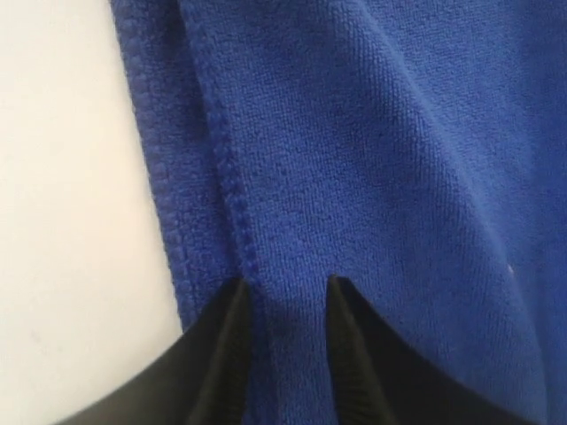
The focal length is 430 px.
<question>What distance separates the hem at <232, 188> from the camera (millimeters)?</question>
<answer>121 millimeters</answer>
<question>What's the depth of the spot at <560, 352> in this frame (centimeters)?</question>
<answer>16.6 centimeters</answer>
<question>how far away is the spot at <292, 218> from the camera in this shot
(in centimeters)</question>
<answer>12.8 centimeters</answer>
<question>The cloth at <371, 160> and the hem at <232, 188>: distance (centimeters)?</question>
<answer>4.4 centimeters</answer>
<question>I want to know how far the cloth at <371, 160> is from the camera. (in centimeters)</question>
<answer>13.3 centimeters</answer>
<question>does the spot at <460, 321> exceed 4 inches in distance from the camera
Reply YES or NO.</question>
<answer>YES</answer>
